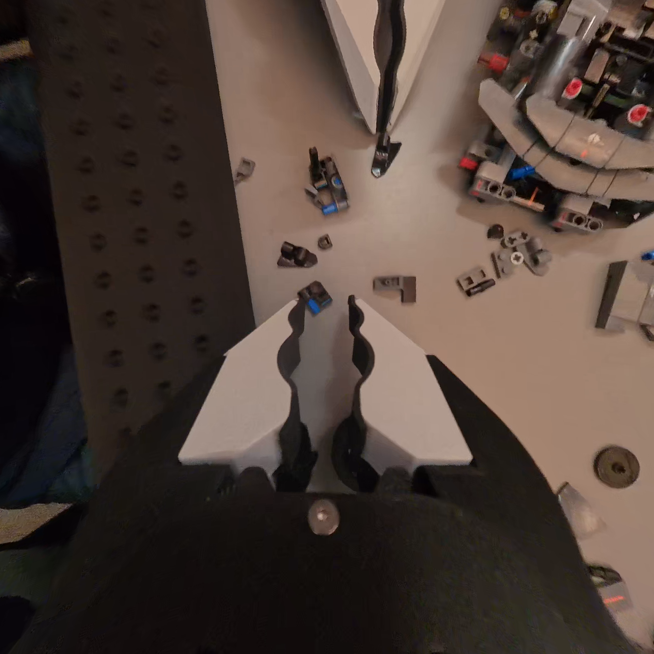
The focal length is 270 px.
i need the depth for the surface at x=341, y=372
Answer in inches. Digits only.
6.6
Which one is more in the foreground, the surface at x=3, y=32 or the surface at x=525, y=292?
surface at x=525, y=292
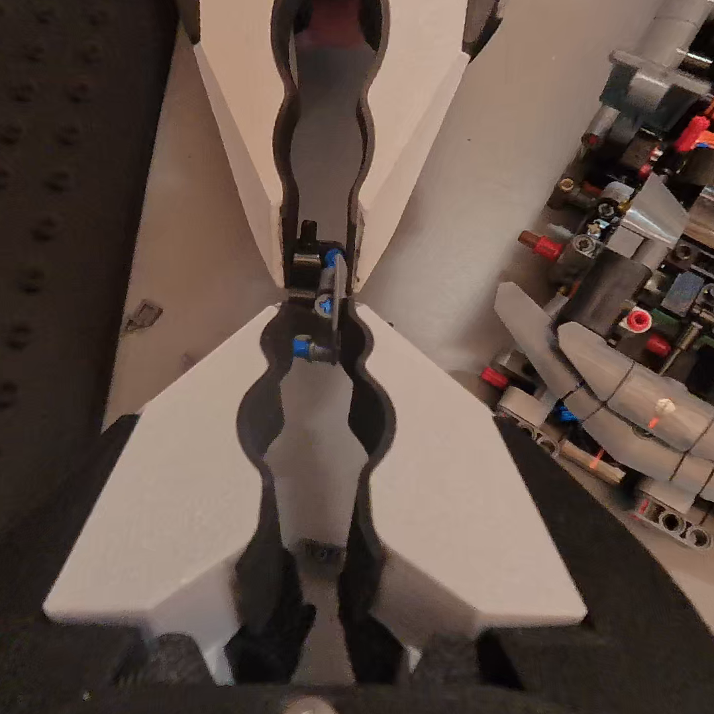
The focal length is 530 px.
i need the depth for the surface at x=540, y=510
Answer in inches. Digits only.
3.1
Which one is more in the foreground, the surface at x=658, y=387 or the surface at x=581, y=676?
surface at x=581, y=676
